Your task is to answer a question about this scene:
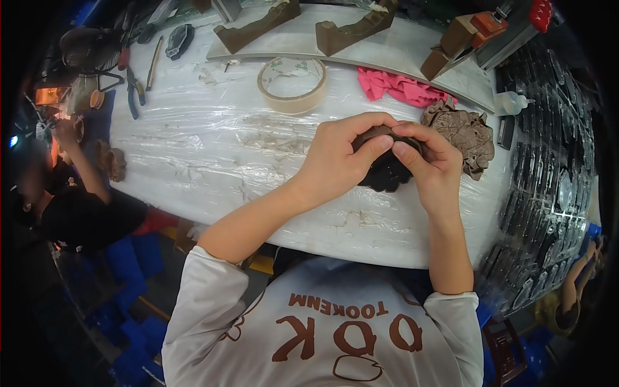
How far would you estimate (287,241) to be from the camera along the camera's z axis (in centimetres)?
30.5

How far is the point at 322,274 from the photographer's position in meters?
0.352

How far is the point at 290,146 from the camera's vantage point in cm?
26.7

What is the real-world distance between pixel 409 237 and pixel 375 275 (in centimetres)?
11.4

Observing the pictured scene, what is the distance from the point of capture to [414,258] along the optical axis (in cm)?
29.2

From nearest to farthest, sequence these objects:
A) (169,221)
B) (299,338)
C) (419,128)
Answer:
(419,128) < (299,338) < (169,221)

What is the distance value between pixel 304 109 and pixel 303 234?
0.181m

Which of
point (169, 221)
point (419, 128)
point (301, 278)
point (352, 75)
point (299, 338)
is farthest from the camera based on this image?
point (169, 221)

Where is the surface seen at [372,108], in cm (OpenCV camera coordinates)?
(8.0, -11.1, 24.3)

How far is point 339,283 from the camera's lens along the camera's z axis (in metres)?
0.330

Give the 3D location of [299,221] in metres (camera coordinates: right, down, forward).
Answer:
(-0.021, 0.045, 0.296)

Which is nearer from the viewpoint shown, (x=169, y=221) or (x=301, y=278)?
(x=301, y=278)

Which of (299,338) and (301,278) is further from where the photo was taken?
(301,278)

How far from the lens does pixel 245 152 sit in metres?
0.275

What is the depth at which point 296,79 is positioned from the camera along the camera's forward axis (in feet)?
0.800

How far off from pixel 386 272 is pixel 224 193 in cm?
33.2

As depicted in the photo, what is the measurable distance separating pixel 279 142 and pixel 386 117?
15.1 cm

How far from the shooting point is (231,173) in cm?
28.6

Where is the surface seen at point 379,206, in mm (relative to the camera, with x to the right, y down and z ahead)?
(97, 23, 275)

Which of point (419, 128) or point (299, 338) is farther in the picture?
point (299, 338)

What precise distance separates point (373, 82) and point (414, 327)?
0.357 meters

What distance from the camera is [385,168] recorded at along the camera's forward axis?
22.6cm

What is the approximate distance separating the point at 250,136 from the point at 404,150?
204 millimetres
